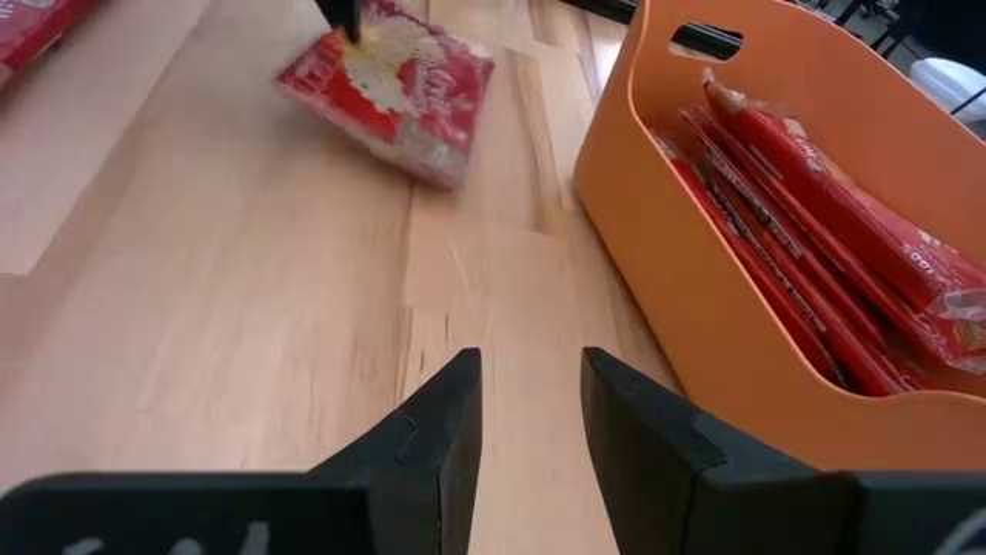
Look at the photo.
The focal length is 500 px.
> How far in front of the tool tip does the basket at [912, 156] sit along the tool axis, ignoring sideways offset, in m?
0.194
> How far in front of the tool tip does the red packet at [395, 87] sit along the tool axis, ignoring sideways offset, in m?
0.191
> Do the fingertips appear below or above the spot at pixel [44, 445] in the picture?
above
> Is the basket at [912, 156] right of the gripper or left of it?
right
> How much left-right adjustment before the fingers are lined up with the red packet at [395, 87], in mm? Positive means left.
63
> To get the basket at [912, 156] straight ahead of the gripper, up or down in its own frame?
up
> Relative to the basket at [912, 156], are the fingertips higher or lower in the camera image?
lower
